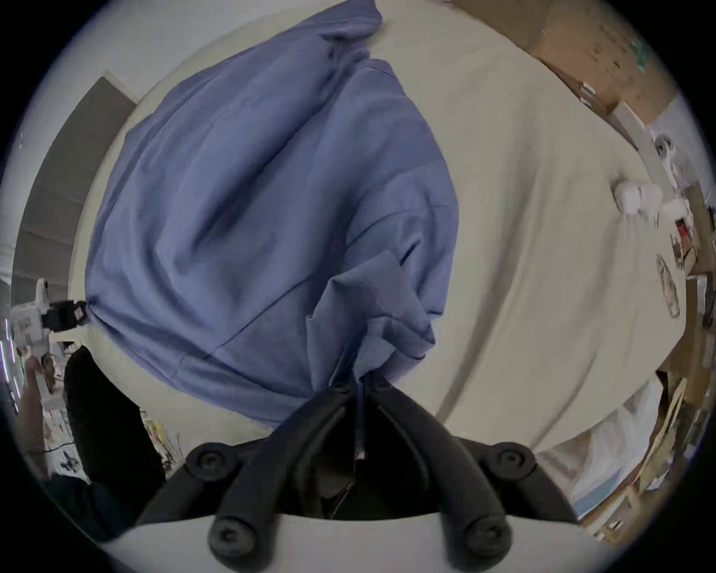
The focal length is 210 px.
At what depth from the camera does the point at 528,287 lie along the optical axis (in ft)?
0.345

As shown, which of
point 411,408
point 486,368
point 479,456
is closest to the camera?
point 479,456

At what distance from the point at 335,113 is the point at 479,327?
6.33 inches

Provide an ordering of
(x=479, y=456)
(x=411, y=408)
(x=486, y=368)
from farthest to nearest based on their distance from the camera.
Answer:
(x=486, y=368) > (x=411, y=408) > (x=479, y=456)

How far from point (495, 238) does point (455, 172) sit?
0.051 m

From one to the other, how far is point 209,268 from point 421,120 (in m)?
0.176

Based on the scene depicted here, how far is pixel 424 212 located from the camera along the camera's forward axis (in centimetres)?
11.3

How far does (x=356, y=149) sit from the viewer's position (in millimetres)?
113

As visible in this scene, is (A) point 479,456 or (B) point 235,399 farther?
(B) point 235,399

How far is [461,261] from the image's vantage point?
0.375ft

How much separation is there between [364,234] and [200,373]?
144 millimetres

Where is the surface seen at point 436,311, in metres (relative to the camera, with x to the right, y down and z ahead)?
(0.044, 0.014, 0.114)

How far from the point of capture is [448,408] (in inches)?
4.31

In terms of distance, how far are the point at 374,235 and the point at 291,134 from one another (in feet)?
0.295

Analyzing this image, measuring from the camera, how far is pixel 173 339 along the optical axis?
0.375 feet

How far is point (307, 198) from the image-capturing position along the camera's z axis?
0.114m

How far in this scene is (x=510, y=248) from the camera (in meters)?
0.109

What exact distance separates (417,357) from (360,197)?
0.098 m

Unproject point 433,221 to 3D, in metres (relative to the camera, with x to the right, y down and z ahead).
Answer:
(0.044, -0.038, 0.114)

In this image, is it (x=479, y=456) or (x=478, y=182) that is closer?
(x=479, y=456)

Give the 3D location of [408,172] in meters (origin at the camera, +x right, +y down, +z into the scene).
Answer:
(0.030, -0.069, 0.113)

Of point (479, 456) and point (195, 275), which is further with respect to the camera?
point (195, 275)

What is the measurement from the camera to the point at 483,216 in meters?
0.114
